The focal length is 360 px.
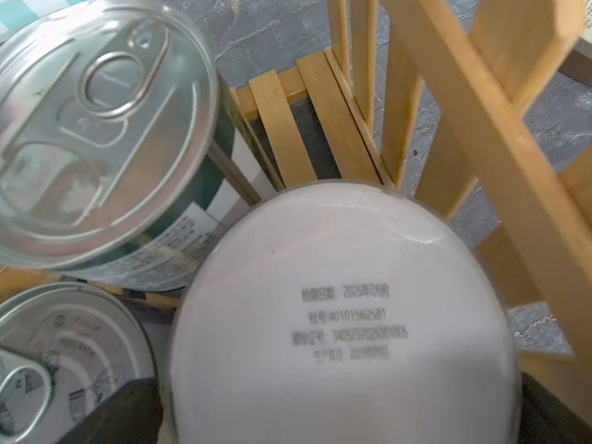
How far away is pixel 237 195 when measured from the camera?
117mm

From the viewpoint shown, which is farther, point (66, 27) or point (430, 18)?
point (66, 27)

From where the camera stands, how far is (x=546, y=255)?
0.073 metres

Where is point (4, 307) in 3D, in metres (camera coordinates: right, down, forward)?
(-0.099, 0.027, 0.134)

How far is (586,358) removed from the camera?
0.071m

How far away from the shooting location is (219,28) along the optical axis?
0.957 feet

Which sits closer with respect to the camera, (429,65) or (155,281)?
(429,65)

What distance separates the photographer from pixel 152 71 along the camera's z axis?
0.348 ft

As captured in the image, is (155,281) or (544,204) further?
(155,281)

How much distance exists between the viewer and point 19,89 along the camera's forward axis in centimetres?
11.3

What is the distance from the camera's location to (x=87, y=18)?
11.6cm

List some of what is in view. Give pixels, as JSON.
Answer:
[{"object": "white-lidded jar", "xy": [338, 267]}]

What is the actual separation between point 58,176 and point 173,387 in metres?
0.062

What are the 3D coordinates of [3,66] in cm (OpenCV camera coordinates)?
(-8.8, -4.4, 11.6)

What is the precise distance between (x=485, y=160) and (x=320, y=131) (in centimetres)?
16.9

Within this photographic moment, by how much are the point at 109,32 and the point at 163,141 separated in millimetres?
42

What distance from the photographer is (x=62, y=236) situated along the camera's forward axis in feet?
0.320

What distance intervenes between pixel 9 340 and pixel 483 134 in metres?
0.157
